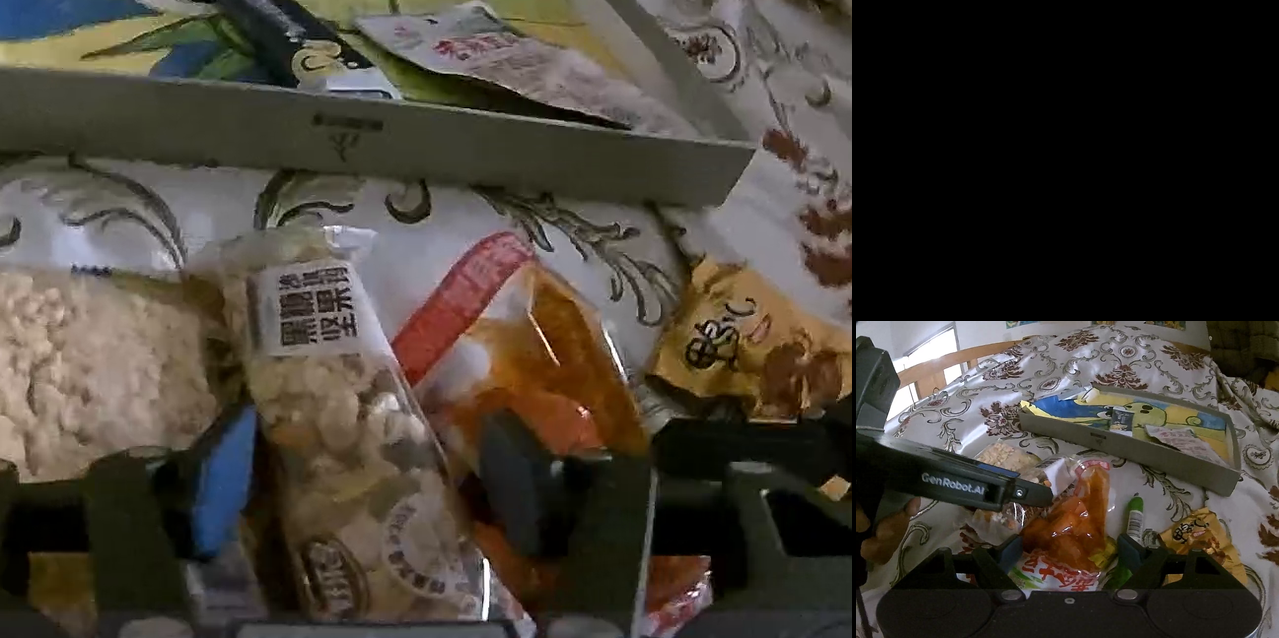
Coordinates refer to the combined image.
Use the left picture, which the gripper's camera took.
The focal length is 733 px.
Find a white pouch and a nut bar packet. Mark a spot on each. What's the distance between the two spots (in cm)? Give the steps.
White pouch: pixel (511, 67), depth ≈ 33.0 cm
Nut bar packet: pixel (354, 451), depth ≈ 14.9 cm
Offset across the image ≈ 14.4 cm
Depth offset = 33.0 − 14.9 = 18.1 cm
Distance = √(offset across the image² + depth offset²) = √(14.4² + 18.1²) = 23.1 cm
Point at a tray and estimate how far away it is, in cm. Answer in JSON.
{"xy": [304, 140], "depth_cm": 24.5}
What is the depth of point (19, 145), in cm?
22.4
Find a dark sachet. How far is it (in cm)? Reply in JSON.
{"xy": [276, 23], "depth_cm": 31.2}
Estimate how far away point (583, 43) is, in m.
0.40
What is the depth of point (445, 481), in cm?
14.5
